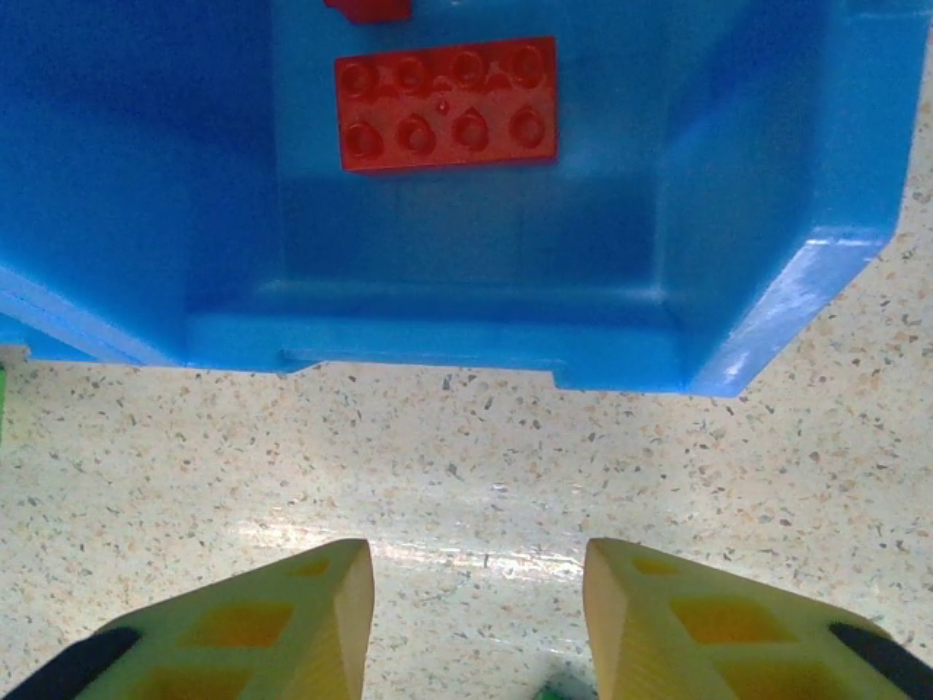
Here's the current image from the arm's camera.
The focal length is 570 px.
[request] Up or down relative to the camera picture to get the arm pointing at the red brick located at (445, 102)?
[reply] Up.
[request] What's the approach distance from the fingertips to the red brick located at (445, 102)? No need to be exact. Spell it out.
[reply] Eleven centimetres.
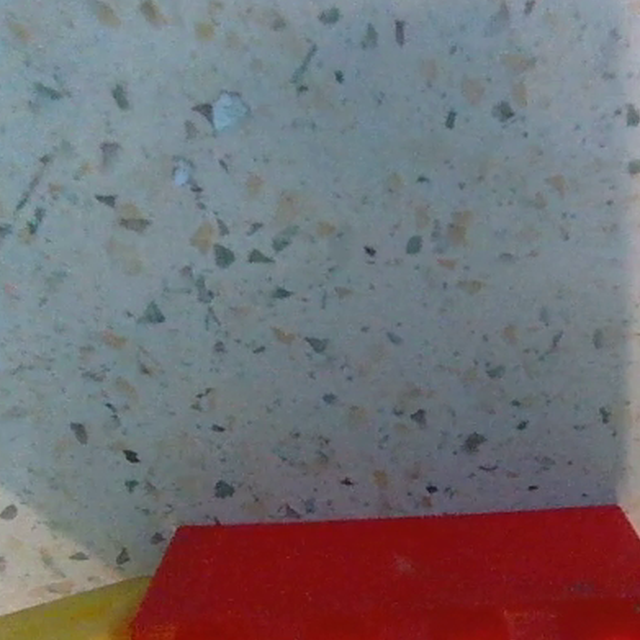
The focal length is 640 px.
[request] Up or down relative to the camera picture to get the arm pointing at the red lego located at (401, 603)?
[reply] Up.
